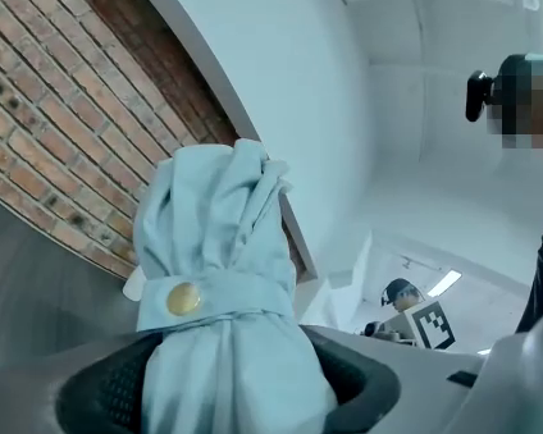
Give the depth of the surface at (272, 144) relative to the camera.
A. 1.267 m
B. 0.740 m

B

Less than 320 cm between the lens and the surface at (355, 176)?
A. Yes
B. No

A

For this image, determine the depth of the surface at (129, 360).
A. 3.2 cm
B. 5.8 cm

B

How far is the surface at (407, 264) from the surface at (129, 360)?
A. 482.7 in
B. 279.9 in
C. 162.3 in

C

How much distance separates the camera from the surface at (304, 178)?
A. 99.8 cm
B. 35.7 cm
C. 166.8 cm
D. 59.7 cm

A

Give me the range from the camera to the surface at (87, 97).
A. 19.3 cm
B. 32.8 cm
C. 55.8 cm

B

